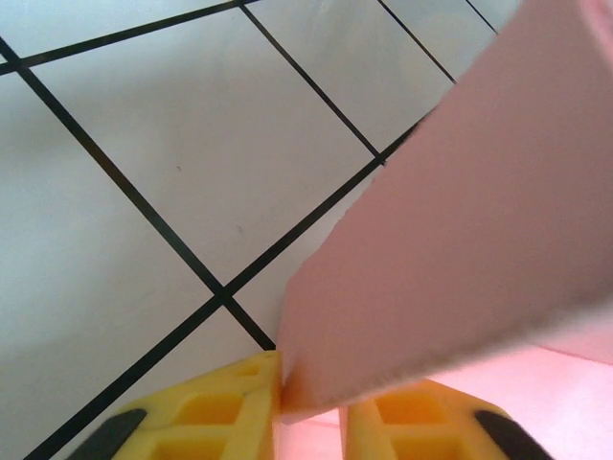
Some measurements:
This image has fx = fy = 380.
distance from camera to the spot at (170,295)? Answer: In this image, the depth of the spot at (170,295) is roughly 11.4 cm.
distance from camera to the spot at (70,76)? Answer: In this image, the depth of the spot at (70,76) is roughly 12.8 cm.
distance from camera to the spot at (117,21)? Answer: In this image, the depth of the spot at (117,21) is roughly 14.5 cm.
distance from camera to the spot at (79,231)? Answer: In this image, the depth of the spot at (79,231) is roughly 11.0 cm.
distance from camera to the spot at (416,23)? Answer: In this image, the depth of the spot at (416,23) is roughly 24.3 cm.
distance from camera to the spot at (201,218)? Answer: In this image, the depth of the spot at (201,218) is roughly 12.8 cm.
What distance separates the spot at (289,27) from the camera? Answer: The scene depth at the spot at (289,27) is 18.7 cm.
